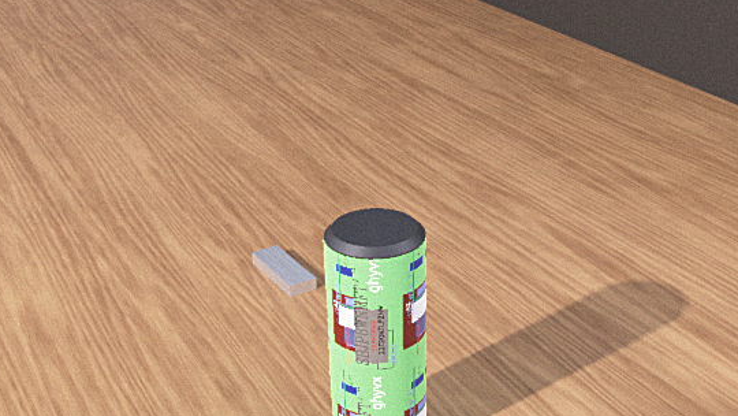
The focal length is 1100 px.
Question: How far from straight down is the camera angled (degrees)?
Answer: 65°

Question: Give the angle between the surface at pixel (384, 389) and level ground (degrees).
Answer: 90°

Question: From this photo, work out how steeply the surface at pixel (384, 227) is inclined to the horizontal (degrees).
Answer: 0°

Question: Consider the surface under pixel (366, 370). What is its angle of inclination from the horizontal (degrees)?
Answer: 90°

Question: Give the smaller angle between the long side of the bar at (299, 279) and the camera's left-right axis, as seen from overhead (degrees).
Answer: 59°

